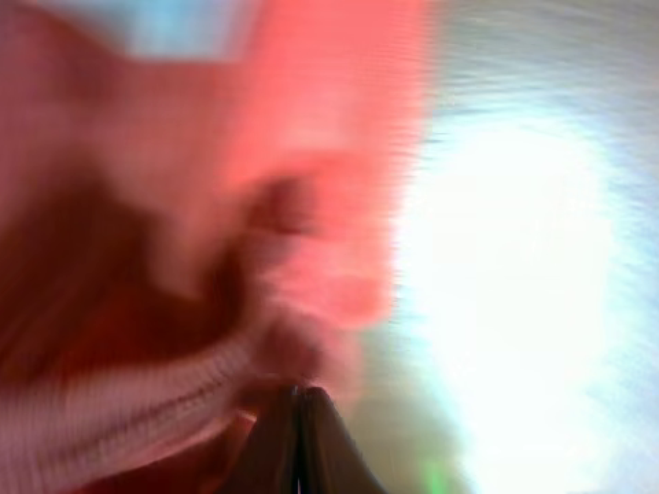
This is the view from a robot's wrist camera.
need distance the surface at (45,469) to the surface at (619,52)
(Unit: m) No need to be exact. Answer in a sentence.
Between the surface at (45,469) and the surface at (619,52), the distance is 0.20 meters.
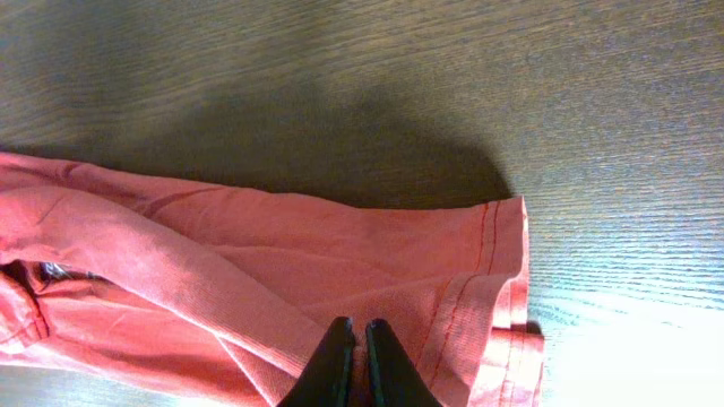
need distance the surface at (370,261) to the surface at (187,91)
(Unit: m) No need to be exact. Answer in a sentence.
Between the surface at (370,261) and the surface at (187,91), the distance is 0.18 meters.
